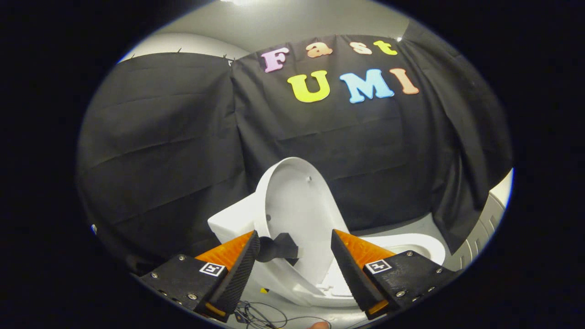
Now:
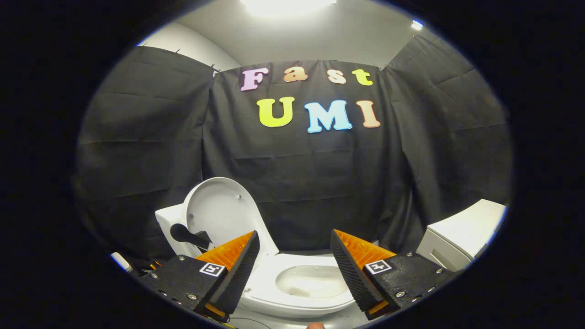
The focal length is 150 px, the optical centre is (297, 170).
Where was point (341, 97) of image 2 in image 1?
[373, 66]
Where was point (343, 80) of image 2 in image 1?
[369, 51]
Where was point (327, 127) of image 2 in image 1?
[369, 95]
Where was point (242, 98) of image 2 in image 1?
[269, 79]
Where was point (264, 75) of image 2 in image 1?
[285, 54]
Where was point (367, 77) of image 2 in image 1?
[390, 48]
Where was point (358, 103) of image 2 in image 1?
[392, 71]
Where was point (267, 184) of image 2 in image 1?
[319, 163]
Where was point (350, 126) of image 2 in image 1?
[392, 93]
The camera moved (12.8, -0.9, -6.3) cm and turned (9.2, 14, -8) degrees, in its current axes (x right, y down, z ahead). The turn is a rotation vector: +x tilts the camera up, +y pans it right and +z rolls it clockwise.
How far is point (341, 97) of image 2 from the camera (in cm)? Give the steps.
Match in image 1: (373, 66)
Lens distortion: too large to triangulate
Depth: about 124.9 cm
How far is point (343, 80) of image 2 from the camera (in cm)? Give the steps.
Match in image 1: (369, 51)
Lens distortion: too large to triangulate
Depth: about 127.7 cm
